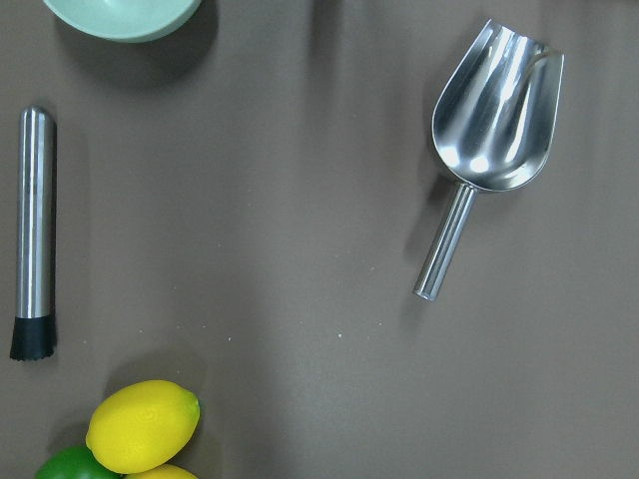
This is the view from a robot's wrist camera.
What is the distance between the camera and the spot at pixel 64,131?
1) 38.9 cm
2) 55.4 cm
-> 1) 38.9 cm
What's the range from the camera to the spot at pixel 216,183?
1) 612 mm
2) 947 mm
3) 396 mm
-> 3) 396 mm
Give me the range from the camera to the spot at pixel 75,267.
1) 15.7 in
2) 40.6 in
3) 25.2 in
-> 1) 15.7 in
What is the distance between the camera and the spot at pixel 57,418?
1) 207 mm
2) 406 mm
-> 2) 406 mm
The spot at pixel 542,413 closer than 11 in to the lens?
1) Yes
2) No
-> 2) No
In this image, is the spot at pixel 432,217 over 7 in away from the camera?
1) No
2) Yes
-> 2) Yes
